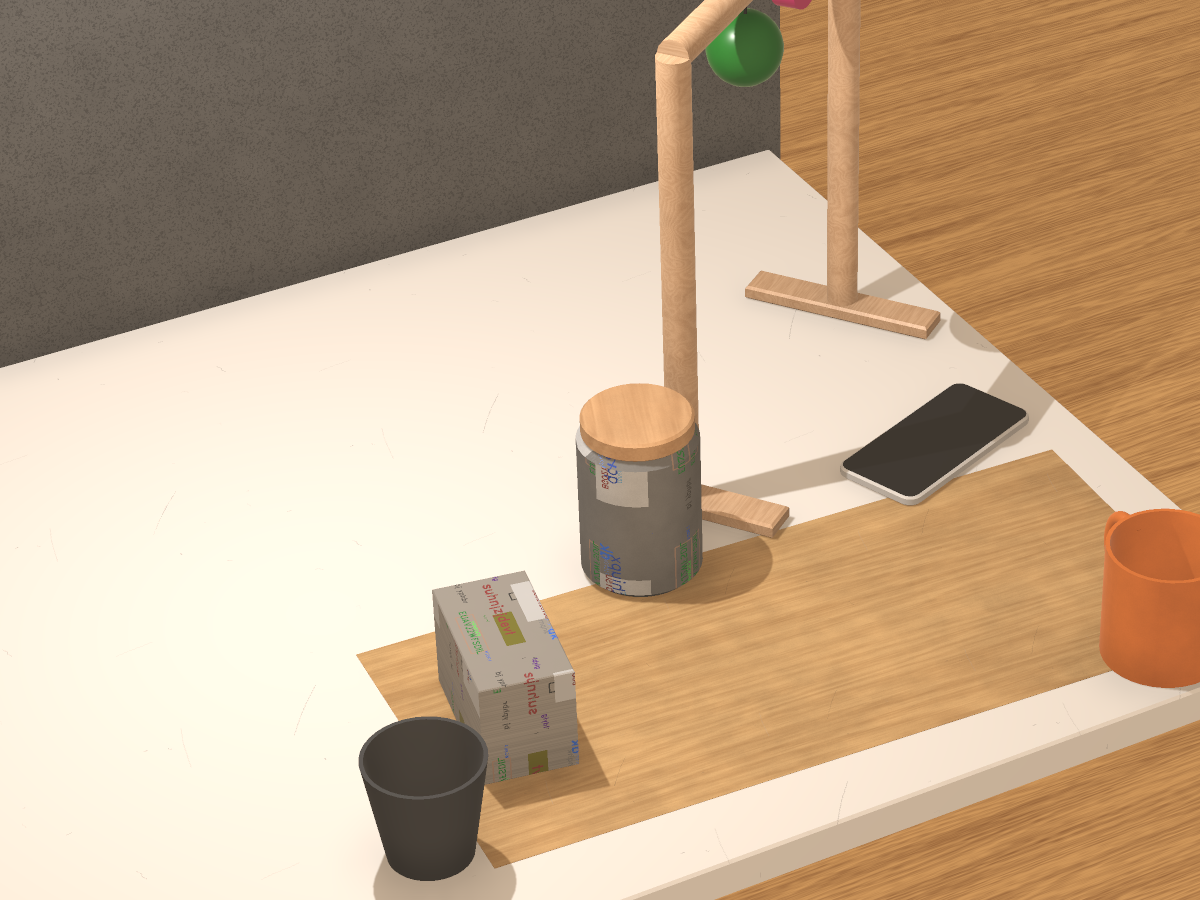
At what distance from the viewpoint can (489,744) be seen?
2306mm

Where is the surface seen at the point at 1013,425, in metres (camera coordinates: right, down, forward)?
(0.318, -0.019, 2.645)

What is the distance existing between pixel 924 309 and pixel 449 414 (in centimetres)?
39.8

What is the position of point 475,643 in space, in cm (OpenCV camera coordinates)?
(-8.4, 13.1, 232.2)

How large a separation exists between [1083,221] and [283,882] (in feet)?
7.902

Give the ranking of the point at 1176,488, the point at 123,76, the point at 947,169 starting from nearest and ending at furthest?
the point at 123,76 < the point at 1176,488 < the point at 947,169

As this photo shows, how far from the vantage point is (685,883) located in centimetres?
224.3

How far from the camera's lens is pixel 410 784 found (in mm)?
2275

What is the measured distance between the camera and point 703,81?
9.708ft

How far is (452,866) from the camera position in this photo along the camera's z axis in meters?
2.243

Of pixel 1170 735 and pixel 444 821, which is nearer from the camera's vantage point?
pixel 444 821

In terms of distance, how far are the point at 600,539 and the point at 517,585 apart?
0.377ft

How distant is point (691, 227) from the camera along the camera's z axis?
244.4cm

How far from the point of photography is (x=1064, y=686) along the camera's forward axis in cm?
239.2

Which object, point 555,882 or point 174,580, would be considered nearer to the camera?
point 555,882

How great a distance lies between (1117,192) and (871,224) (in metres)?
0.331

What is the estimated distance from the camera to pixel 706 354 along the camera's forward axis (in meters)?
2.758
